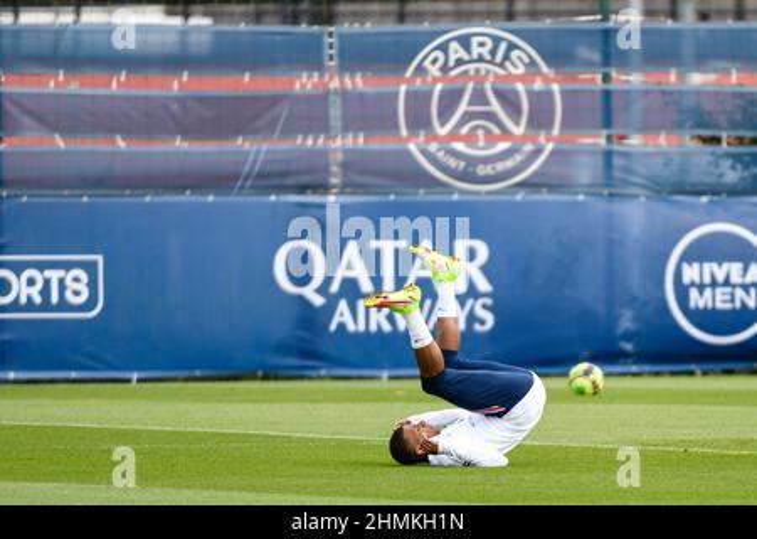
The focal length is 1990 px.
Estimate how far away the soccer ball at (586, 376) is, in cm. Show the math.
Edge pixels: (568, 378), (604, 378)
True span ≈ 33.8 cm
Apparent span = 604 − 568 = 36 px
Depth = focal length × true span / apparent span = 1990 × 33.8 / 36 = 1868.4 cm
